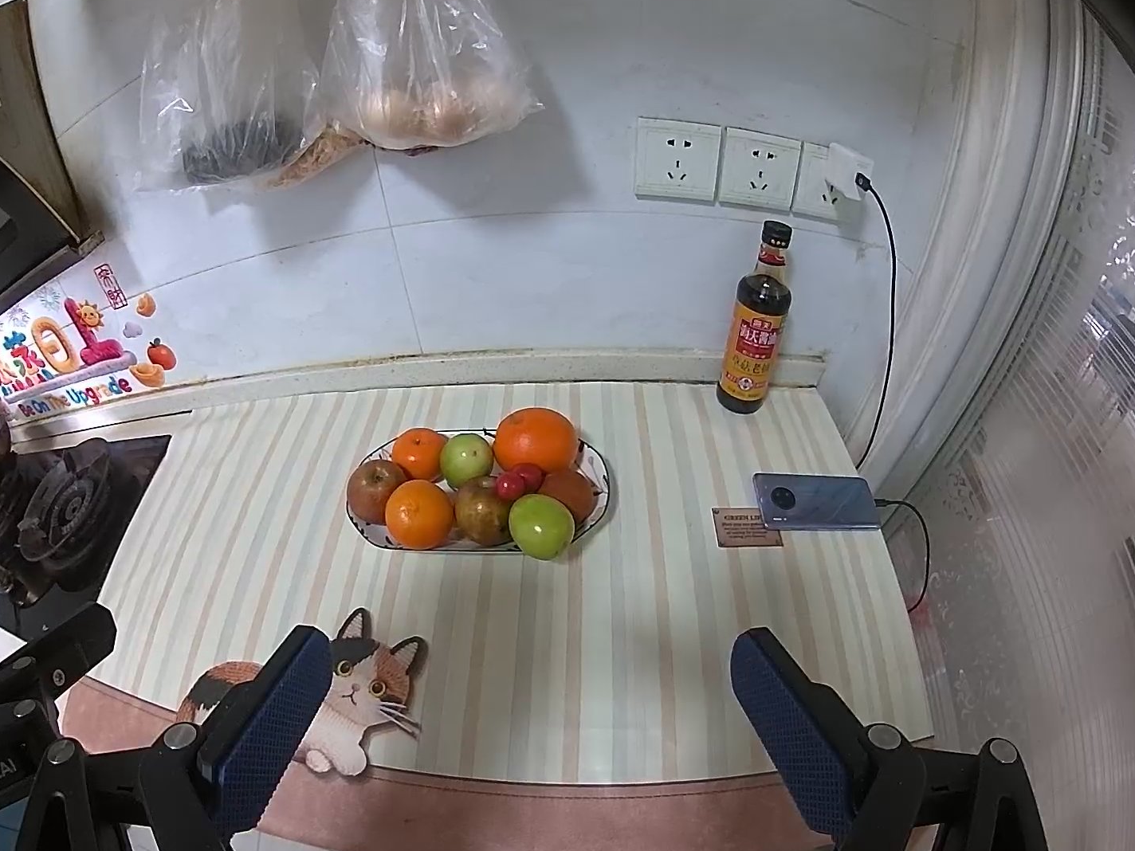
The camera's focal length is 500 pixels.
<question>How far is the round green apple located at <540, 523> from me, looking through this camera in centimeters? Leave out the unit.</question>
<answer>42.1</answer>
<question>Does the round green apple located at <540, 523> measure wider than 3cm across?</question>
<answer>Yes</answer>
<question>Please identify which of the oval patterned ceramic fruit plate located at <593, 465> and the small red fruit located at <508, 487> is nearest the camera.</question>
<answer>small red fruit</answer>
